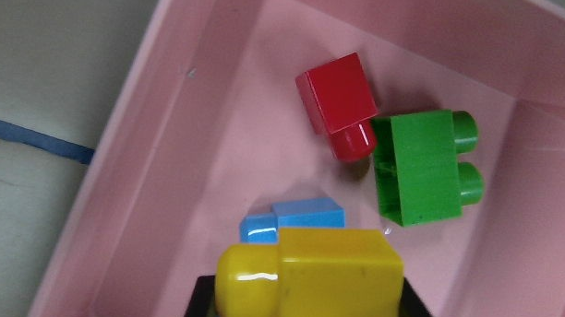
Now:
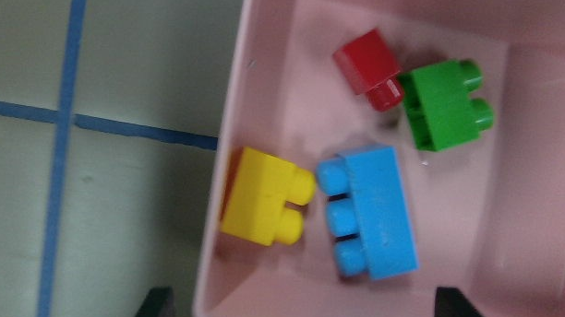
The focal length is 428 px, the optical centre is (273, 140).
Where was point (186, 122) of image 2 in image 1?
[86, 132]
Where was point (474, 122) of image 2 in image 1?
[458, 194]
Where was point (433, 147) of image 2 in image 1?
[400, 220]
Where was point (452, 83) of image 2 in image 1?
[440, 142]
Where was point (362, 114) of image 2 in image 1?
[320, 158]
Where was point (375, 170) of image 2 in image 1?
hidden
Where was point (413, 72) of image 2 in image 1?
[392, 119]
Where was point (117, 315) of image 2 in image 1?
out of view
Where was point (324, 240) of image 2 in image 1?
hidden
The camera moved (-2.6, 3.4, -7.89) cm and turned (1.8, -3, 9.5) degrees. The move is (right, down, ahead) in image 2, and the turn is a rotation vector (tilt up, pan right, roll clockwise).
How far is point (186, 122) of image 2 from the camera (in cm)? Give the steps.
Same point in image 1: (86, 132)
Lens distortion: small
Without the rotation = (86, 132) rotated by (-1.8, 3, -9.5) degrees = (114, 174)
Parallax in x = 114 − 186 = -72 px
Pixels from centre = 114 − 273 = -159 px
Depth = (focal length × move right − pixels from centre × move ahead) ÷ parallax = (428 × (-2.6) − (-159) × (-7.89)) ÷ (-72) = (-1112.8 − 1254.51) ÷ (-72) = -2367.31 ÷ (-72) = 32.9 cm
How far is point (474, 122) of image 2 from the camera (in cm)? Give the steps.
Same point in image 1: (458, 194)
Lens distortion: small
Without the rotation = (458, 194) rotated by (-1.8, 3, -9.5) degrees = (494, 175)
Parallax in y = 175 − 122 = 53 px
Pixels from centre = 175 − 140 = 35 px
Depth = (focal length × move down − pixels from centre × move ahead) ÷ parallax = (428 × 3.4 − 35 × (-7.89)) ÷ 53 = (1455.2 − (-276.15)) ÷ 53 = 1731.35 ÷ 53 = 32.7 cm
